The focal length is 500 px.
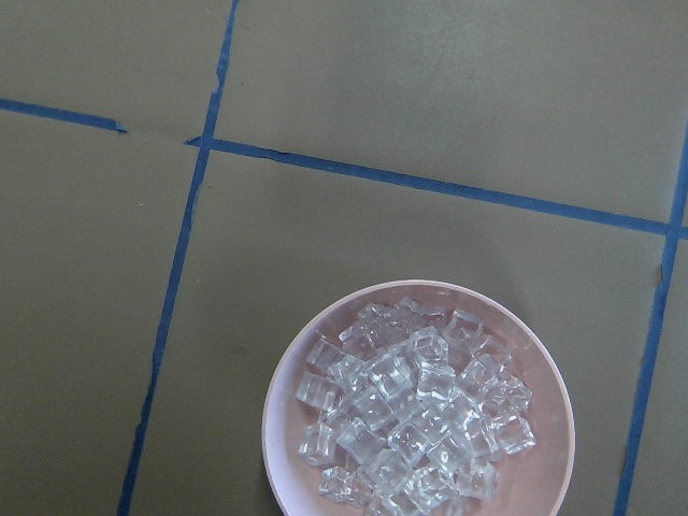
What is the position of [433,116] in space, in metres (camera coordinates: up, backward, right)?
(0.120, -0.428, 0.076)

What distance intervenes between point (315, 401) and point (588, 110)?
1.079 ft

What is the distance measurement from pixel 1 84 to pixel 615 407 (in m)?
0.611

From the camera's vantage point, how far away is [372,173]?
0.429 metres

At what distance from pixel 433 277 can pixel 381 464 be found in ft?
0.506

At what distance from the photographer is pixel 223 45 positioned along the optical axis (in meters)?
0.444

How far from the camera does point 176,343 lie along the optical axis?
0.435 m

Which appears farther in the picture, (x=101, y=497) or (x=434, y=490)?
(x=101, y=497)

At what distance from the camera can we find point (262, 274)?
432mm

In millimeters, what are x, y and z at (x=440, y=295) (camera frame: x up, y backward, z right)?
(-27, -348, 66)

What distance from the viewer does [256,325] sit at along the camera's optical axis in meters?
0.430

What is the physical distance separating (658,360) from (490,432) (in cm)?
16.2

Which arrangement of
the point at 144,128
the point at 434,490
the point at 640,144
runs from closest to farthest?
the point at 434,490
the point at 640,144
the point at 144,128

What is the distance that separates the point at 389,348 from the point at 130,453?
9.84 inches

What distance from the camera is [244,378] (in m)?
0.429

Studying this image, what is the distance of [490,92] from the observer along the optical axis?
42.5 centimetres

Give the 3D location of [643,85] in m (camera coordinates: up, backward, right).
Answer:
(0.144, -0.416, 0.250)

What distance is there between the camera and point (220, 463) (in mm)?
427

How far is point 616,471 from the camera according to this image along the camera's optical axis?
1.324 feet

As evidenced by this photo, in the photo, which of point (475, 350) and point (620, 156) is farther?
point (620, 156)

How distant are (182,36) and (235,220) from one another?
0.574ft

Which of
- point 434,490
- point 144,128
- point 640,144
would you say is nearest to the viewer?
point 434,490

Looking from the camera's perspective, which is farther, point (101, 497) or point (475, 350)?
point (101, 497)
